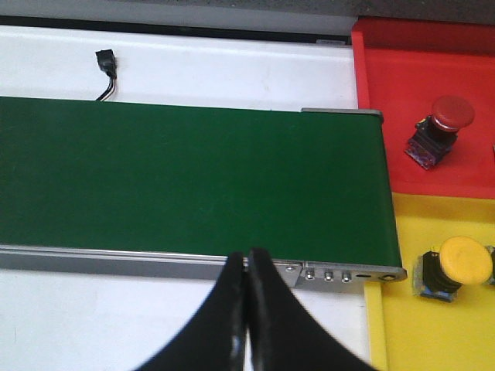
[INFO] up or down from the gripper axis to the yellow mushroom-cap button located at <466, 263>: Down.
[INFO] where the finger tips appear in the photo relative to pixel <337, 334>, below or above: Above.
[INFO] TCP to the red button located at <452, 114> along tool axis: 10.0 inches.
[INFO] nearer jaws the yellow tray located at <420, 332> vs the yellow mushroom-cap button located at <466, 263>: The yellow mushroom-cap button.
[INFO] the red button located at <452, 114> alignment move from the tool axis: Right 7.3 inches, then up 0.0 inches.
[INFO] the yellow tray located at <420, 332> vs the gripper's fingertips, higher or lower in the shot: Lower.
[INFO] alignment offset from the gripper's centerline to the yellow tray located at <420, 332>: Right 5.8 inches, then down 6.7 inches.
